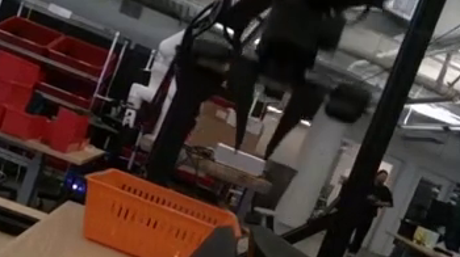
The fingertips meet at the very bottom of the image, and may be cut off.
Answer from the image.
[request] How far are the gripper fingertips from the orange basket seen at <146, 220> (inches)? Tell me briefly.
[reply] Roughly 12 inches.
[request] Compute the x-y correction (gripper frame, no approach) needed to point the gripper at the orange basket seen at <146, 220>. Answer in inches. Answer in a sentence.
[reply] It's 3 inches left and 5 inches down.
